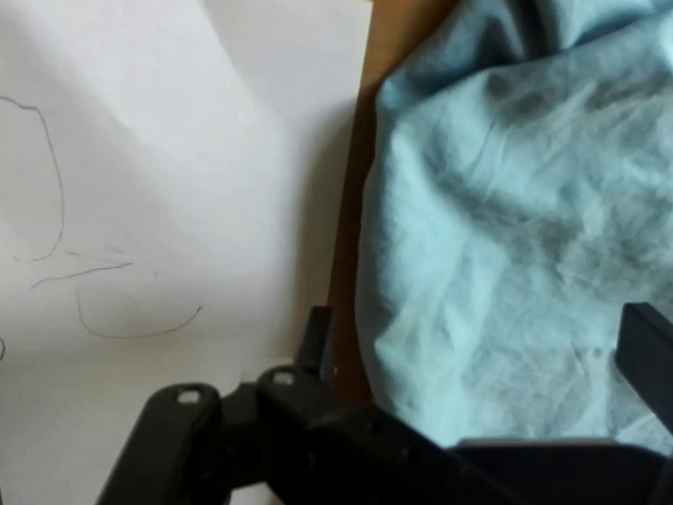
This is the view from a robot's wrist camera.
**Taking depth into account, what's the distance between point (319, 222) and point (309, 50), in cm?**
~5.5 centimeters

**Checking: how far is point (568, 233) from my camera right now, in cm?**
~19.1 centimeters

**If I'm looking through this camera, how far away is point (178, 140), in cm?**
~16.2 centimeters

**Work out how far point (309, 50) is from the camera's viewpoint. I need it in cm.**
~15.5 centimeters

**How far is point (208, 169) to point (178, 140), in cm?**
~1.2 centimeters

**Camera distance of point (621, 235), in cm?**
~19.4 centimeters

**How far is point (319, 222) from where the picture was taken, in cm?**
~18.1 centimeters

